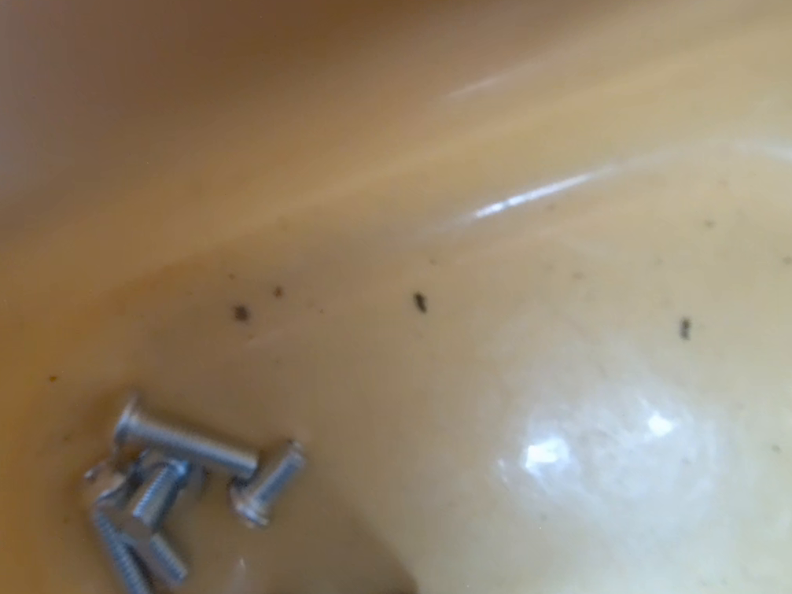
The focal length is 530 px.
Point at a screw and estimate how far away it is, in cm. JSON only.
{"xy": [256, 496], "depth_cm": 8.4}
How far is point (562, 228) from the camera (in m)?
0.075
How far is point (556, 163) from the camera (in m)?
0.073
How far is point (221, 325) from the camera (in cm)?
8.2
